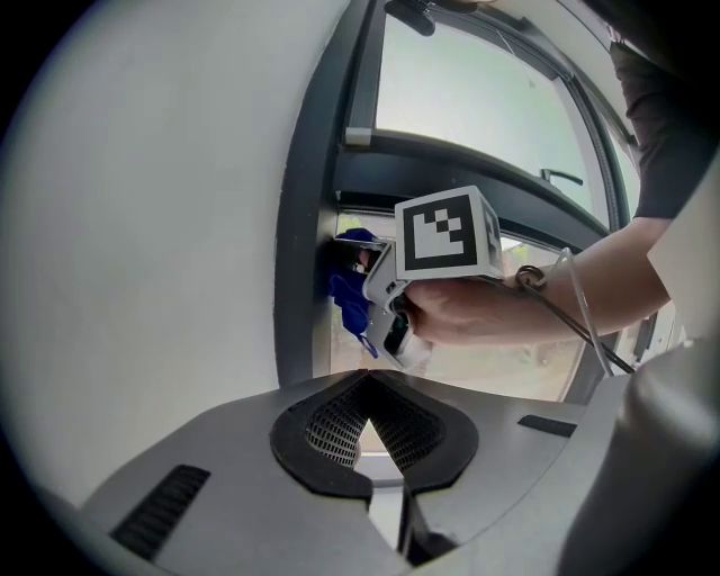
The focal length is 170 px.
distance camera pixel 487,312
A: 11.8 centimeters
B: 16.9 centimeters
A
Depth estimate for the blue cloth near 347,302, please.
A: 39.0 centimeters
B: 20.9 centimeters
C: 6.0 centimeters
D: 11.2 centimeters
B
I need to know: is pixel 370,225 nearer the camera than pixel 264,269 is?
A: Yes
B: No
B
